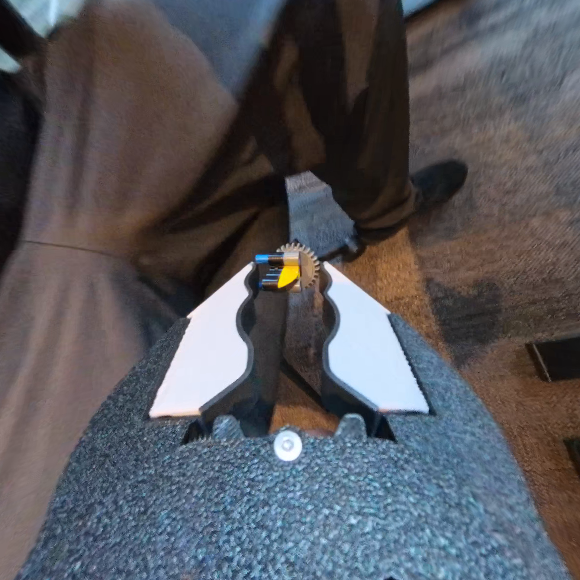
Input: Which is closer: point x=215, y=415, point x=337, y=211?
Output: point x=215, y=415
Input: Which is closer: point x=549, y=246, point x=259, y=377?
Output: point x=259, y=377
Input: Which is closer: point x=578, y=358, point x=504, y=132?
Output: point x=578, y=358
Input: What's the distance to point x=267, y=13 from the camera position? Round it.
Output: It's 7 inches away.
